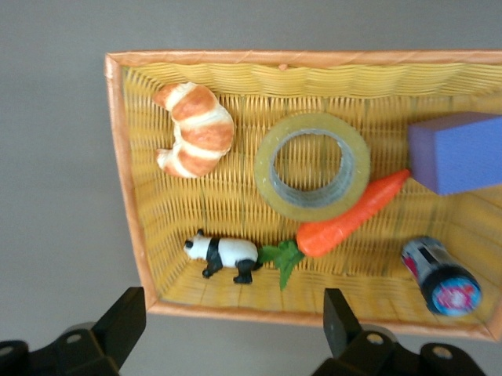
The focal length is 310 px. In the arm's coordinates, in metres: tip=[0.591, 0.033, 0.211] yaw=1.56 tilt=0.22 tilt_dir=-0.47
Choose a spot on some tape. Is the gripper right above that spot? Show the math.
Tape: at (321, 204)
Going straight down, the gripper lands at: (261, 195)
Gap right in the picture ≈ 0.066 m
Gap up in the picture ≈ 0.004 m
Picture right, in the arm's axes = (cos(yaw), sin(yaw)) = (cos(1.56), sin(1.56)) = (0.011, 1.000)
Picture up, in the arm's axes = (-sin(yaw), cos(yaw)) = (-1.000, 0.011)
Move = gap right × picture right + gap up × picture up = 0.066 × (0.011, 1.000) + 0.004 × (-1.000, 0.011) = (-0.003, 0.066) m
New position = tip + move = (0.591, 0.033) + (-0.003, 0.066) = (0.588, 0.099) m
Distance to move = √((-0.003)² + 0.066²) = 0.066 m
Lined up (within 0.02 m)? 0.066 ≥ 0.02, so no
